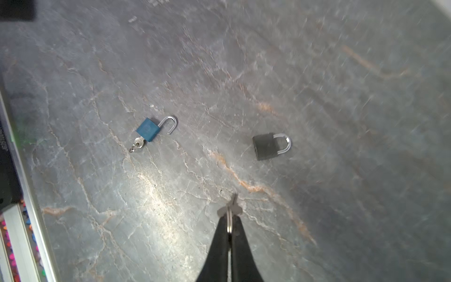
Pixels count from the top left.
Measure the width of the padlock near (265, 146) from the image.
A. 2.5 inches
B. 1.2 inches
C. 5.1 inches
B.

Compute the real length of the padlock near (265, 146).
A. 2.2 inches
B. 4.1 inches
A.

